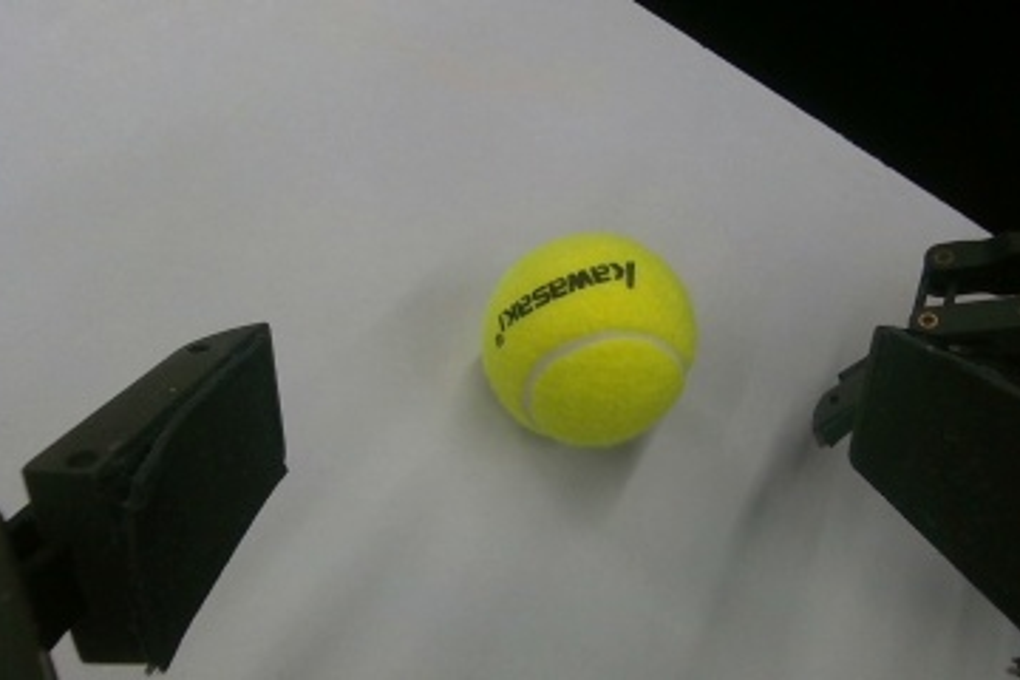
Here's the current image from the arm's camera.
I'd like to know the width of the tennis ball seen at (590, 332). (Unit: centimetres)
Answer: 5.9 cm
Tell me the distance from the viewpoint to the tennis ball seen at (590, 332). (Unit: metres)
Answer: 0.165 m
